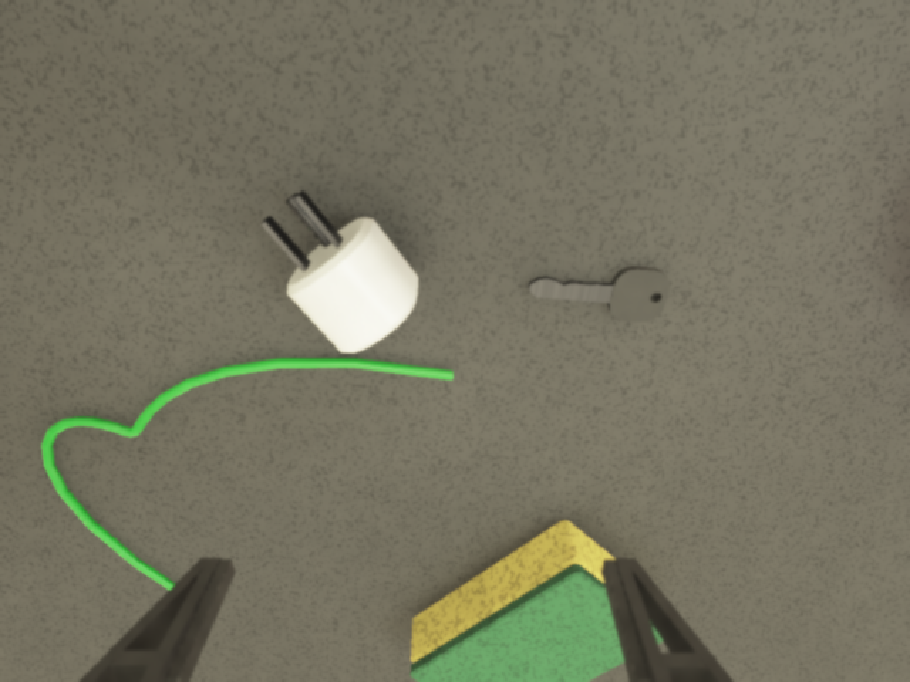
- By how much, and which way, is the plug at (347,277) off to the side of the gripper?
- Just about 2 cm to the left.
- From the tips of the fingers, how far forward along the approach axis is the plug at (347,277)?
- 6 cm.
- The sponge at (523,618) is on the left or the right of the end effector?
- The sponge at (523,618)? right.
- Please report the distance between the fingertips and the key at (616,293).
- The fingertips are 12 cm from the key at (616,293).
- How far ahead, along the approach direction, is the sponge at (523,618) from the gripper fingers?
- Approximately 7 cm.
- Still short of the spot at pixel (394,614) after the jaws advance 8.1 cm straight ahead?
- Yes
